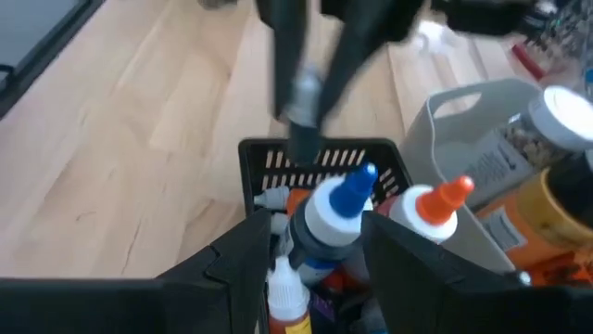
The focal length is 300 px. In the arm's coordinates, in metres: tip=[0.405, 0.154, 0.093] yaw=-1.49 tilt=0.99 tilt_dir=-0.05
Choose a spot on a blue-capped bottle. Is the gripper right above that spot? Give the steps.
Blue-capped bottle: at (335, 209)
Going straight down, the gripper lands at: (304, 248)
Gap right in the image: about 0.009 m
Gap up in the image: about 0.009 m
Image right, in the arm's axes = (cos(yaw), sin(yaw)) = (cos(-1.49), sin(-1.49)) = (0.081, -0.997)
Image up, in the arm's axes = (-sin(yaw), cos(yaw)) = (0.997, 0.081)
Move = gap right * image right + gap up * image up = 0.009 * (0.081, -0.997) + 0.009 * (0.997, 0.081) = (0.010, -0.008) m
New position = tip + move = (0.405, 0.154) + (0.010, -0.008) = (0.415, 0.146) m
Distance to move = sqrt(0.010^2 + (-0.008)^2) = 0.013 m
Lined up (within 0.02 m)? 0.013 < 0.02, so yes
